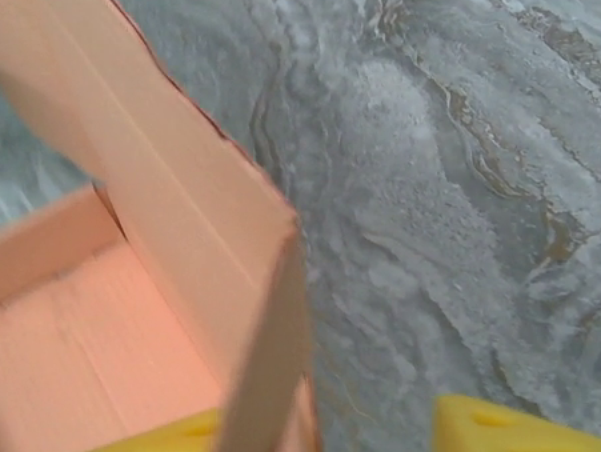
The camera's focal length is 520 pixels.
> What depth does the camera see the spot at (73, 208) at? I need it in centimeters.
24.1 centimetres.
> I want to know how far the spot at (51, 250) is from the camera. I need it in centimeters.
24.7 centimetres.
> Compare the depth of the spot at (536, 342) and the spot at (309, 244); which is closer to the camera?
The spot at (536, 342).
> The spot at (463, 324) is how far from the camera? I need it in centimeters.
22.9 centimetres.
> If I'm looking through this camera, how far away is the spot at (315, 327)? I need it in centimeters.
23.4 centimetres.
> how far away is the spot at (113, 362) from the camera in this shot
I need it in centimeters.
23.2 centimetres.
